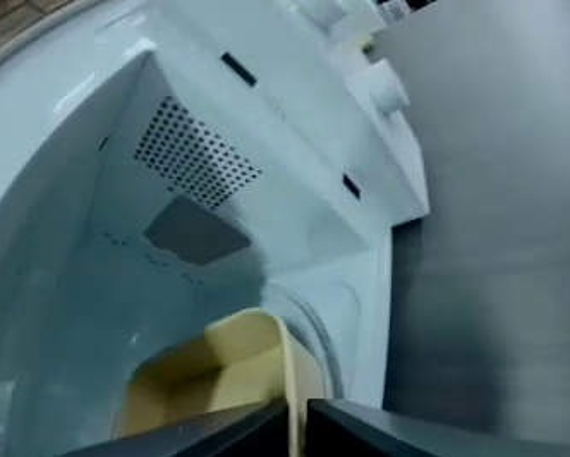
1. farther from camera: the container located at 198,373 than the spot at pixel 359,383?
yep
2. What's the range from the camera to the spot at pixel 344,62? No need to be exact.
15 centimetres
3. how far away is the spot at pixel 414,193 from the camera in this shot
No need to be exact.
19 centimetres
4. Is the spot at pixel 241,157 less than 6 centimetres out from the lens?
nope
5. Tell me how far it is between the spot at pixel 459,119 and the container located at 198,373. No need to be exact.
34 centimetres
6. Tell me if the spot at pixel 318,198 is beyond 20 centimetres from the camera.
nope
